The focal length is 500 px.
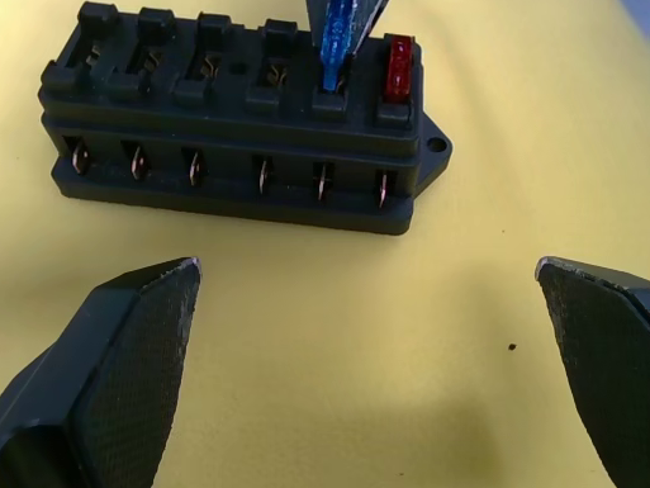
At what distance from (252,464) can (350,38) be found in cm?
9.2

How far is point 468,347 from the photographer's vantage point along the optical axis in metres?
0.11

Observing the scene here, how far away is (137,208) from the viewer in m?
0.13

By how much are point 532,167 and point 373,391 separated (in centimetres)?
8.0

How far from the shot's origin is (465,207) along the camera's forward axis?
13.5 cm

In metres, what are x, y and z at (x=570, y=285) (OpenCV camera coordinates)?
(0.044, 0.007, 0.090)

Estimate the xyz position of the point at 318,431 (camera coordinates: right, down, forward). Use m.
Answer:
(-0.001, 0.039, 0.104)

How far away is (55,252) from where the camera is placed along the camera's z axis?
12.5 centimetres

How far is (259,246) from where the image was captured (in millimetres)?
129

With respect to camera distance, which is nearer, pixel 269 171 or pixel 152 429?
pixel 152 429

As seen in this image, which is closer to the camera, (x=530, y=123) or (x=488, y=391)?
(x=488, y=391)

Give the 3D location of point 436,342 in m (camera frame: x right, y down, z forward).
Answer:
(0.025, 0.022, 0.115)

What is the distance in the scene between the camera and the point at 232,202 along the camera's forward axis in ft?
0.42

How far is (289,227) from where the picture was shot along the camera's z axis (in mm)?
131

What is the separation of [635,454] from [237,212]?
0.318 ft

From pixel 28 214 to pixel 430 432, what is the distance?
11.4 centimetres

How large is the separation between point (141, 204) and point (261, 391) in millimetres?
60

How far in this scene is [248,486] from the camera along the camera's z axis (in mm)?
99

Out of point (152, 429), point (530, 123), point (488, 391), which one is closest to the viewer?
point (152, 429)

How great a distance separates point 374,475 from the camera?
10.1cm

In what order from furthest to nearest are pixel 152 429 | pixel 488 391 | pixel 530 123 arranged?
1. pixel 530 123
2. pixel 488 391
3. pixel 152 429

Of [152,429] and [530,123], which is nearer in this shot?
[152,429]

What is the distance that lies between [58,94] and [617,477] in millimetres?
134
